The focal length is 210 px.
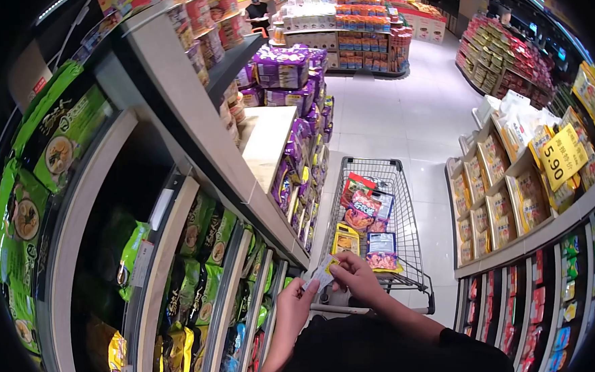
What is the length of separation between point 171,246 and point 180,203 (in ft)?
0.29

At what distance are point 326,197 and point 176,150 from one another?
5.015ft

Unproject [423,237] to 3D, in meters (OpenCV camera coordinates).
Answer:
(1.386, 0.556, 1.923)

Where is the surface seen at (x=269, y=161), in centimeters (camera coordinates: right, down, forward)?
(-10.1, -8.6, 73.3)

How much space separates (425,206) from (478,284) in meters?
0.97

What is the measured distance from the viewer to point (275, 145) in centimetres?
76.7

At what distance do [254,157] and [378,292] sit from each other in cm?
60.5

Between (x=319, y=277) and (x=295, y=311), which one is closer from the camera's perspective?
(x=295, y=311)

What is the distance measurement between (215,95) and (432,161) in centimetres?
199.5

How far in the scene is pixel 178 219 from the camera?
0.36 metres

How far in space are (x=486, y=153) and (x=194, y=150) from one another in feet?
5.50

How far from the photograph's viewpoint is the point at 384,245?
41.61 inches

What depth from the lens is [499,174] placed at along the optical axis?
849 mm

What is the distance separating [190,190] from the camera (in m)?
0.39

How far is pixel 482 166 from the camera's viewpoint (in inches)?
41.56

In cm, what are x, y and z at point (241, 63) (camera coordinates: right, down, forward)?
(-15.6, -33.7, 48.2)

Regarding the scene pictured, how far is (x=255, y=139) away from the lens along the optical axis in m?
0.80

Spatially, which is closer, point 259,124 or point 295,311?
point 295,311

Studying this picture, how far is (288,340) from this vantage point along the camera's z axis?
0.35m

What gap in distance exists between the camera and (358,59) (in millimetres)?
2334
